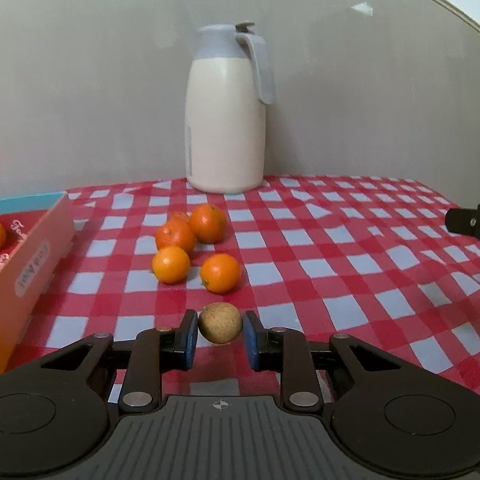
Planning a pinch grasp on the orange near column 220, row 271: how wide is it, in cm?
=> 3.3 cm
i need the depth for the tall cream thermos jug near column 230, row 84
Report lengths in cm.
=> 34.3 cm
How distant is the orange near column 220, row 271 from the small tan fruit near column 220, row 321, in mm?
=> 92 mm
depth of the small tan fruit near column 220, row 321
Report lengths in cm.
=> 13.2 cm
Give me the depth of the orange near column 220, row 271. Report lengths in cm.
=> 22.3 cm
